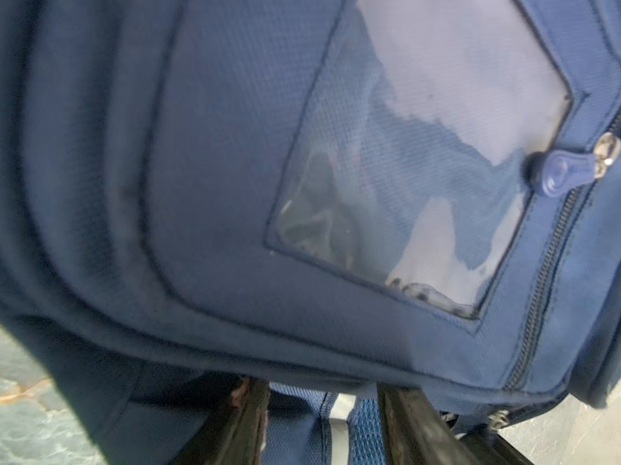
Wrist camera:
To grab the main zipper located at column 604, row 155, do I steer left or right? Right.
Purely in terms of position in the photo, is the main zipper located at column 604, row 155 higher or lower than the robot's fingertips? Higher.
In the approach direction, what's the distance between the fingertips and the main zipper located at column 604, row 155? 59 millimetres.
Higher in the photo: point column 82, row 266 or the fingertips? Point column 82, row 266.
